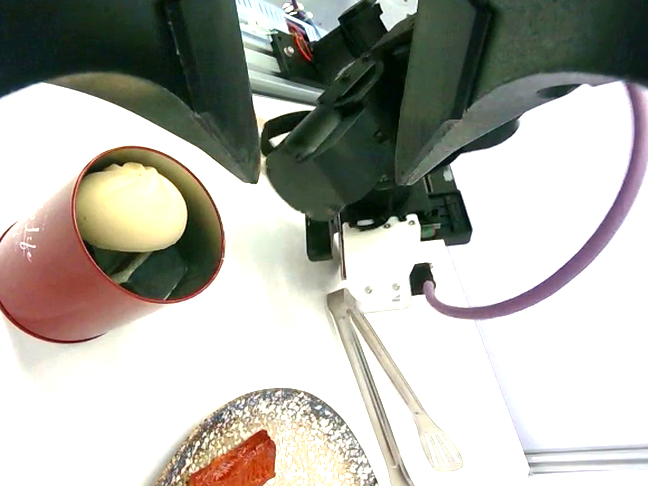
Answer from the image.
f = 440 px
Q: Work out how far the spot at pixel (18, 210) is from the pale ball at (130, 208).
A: Roughly 10.0 centimetres.
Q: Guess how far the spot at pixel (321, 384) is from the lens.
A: Maybe 42.6 centimetres.
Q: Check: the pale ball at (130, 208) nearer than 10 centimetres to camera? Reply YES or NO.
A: NO
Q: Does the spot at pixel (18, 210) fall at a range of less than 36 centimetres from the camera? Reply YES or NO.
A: YES
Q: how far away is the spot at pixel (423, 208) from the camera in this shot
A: I'd estimate 34.6 centimetres.
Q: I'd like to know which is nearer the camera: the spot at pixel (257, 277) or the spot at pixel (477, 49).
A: I'd say the spot at pixel (477, 49).
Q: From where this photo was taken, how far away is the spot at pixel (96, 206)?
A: 20.7 centimetres.
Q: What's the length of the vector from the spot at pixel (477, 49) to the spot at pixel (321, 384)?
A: roughly 39.4 centimetres
